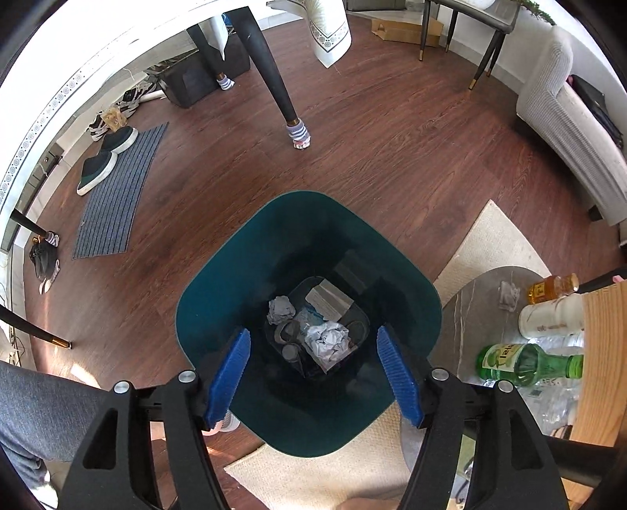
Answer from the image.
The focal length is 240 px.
(1) Depth to the crumpled tissue, please. Report lengths in inches. Answer in a sentence.
Solution: From where the picture was taken, the crumpled tissue is about 13.3 in away.
(2) Between the grey paper ball and the dark teal bin, which is nearer the lens? Answer in a sentence.
Solution: Between the dark teal bin and the grey paper ball, the lens is nearest to the dark teal bin.
(3) Please identify which of the small box and the mat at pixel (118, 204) is nearest the camera. Answer in a sentence.
Solution: Checking the small box against the mat, the one with less depth is the small box.
(4) Next, the distance between the small box at pixel (329, 300) and the mat. Report lengths in inches. Answer in a sentence.
Solution: The vector from the small box to the mat has a length of 31.0 in.
(5) Can you tell how far the white crumpled paper is from the camera (inches)? Answer in a sentence.
Solution: From where the picture was taken, the white crumpled paper is about 16.6 in away.
(6) Tell me if the grey paper ball would slide into a 5 in opening without touching the sides. (yes/no)
Solution: Yes.
